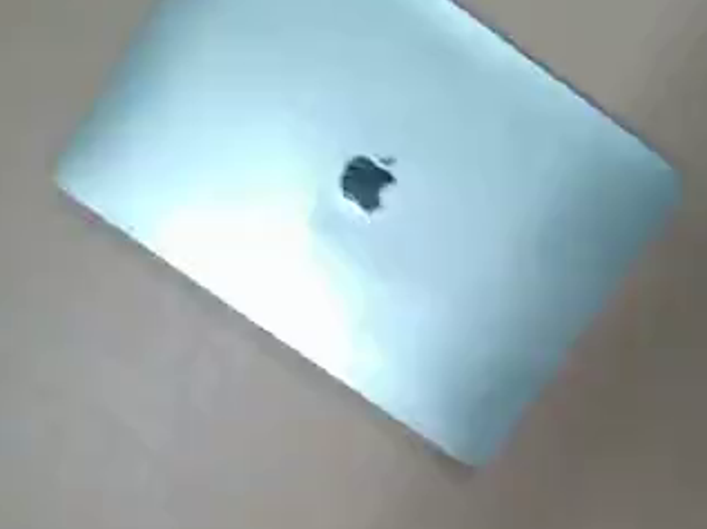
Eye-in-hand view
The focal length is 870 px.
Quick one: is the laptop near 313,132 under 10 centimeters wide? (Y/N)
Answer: N
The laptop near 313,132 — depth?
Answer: 48.7 centimeters
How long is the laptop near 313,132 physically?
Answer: 30.0 centimeters
